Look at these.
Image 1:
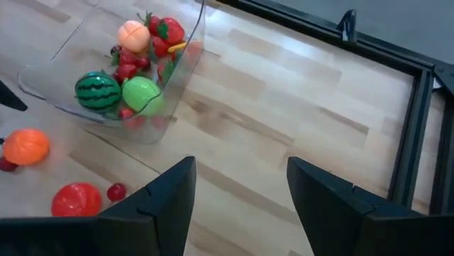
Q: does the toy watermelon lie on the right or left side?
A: left
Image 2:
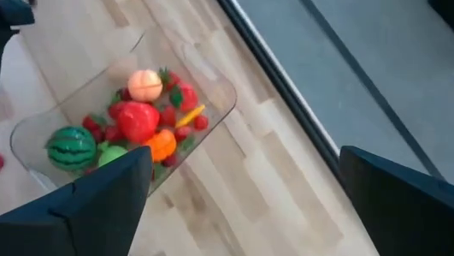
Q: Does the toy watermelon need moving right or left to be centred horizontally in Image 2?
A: right
